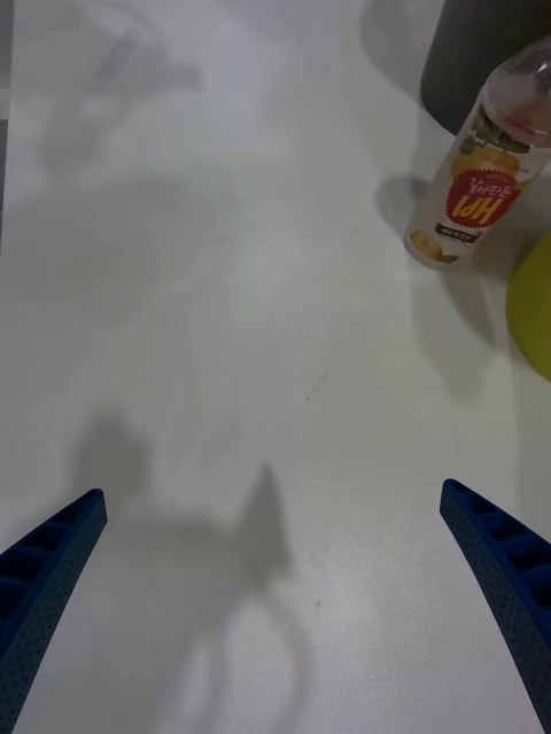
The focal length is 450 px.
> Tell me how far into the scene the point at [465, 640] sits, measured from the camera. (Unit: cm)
It's about 29.9 cm away.
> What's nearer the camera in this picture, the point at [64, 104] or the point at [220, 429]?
It looks like the point at [220, 429] is nearer.
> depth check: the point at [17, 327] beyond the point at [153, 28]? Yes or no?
no
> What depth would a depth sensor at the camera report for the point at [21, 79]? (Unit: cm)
That's 42.3 cm.
